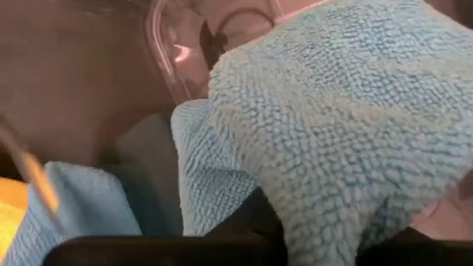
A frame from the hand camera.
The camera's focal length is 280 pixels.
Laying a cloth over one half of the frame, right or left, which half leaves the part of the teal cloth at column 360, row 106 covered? Right.
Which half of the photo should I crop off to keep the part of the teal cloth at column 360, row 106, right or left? Left.
